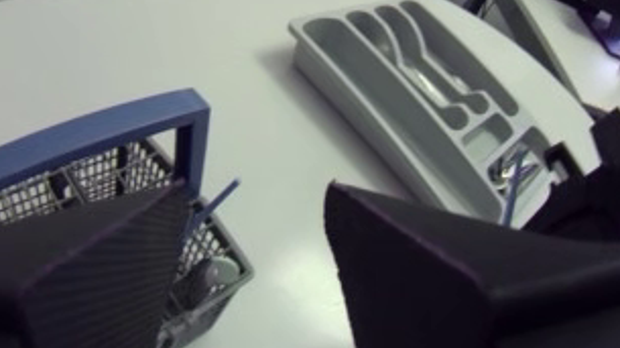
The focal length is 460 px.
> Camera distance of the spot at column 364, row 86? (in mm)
603
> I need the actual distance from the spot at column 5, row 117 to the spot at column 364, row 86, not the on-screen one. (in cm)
44.1
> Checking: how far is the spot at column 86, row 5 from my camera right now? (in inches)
20.7
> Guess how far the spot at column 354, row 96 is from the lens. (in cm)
51.4
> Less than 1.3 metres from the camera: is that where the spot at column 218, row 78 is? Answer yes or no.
yes
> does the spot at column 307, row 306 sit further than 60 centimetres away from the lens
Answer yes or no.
no
